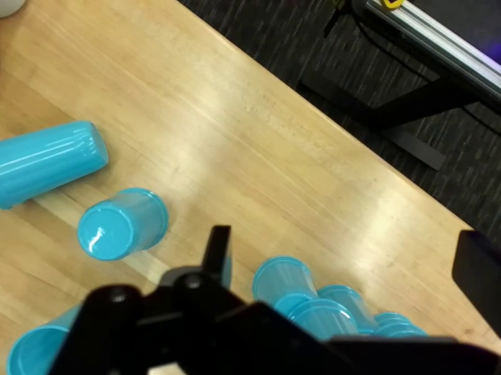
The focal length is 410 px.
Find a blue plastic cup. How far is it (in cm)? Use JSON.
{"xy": [24, 164], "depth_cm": 41.8}
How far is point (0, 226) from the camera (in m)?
0.483
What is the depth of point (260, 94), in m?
0.499
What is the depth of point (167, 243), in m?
0.495
